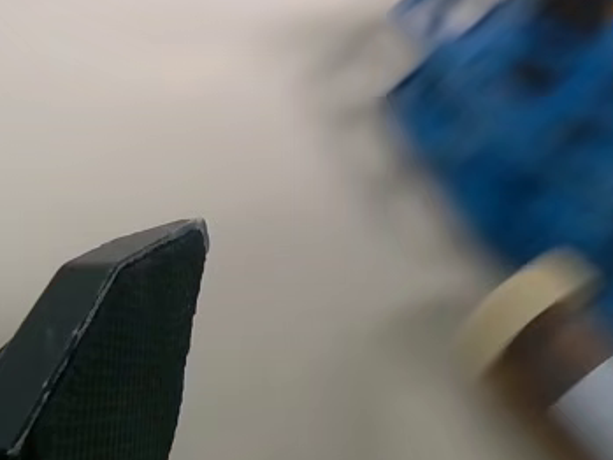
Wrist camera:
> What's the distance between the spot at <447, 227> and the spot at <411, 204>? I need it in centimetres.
1.4 cm
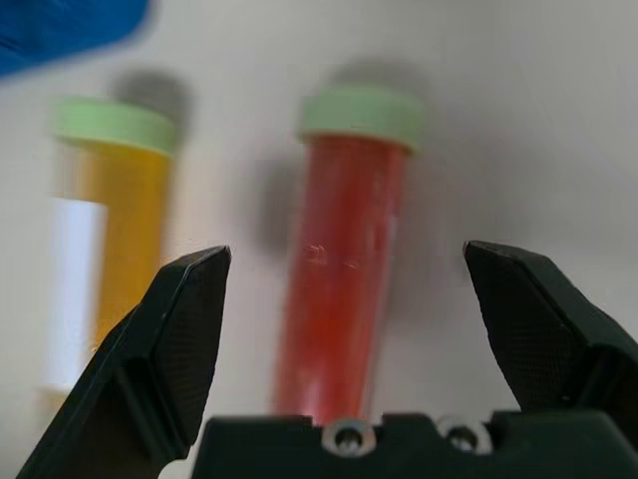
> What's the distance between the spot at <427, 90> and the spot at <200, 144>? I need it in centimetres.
7.3 cm
